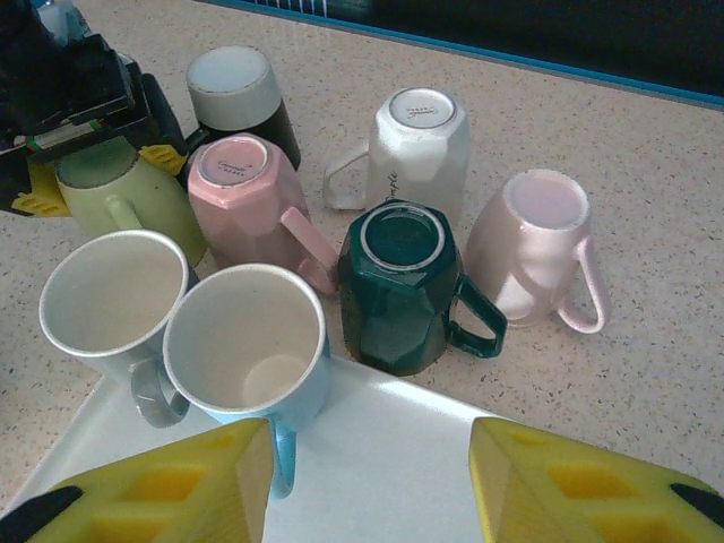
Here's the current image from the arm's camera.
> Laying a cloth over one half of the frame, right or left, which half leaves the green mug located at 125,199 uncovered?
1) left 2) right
2)
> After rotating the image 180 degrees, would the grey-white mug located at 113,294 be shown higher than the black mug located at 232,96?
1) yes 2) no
1)
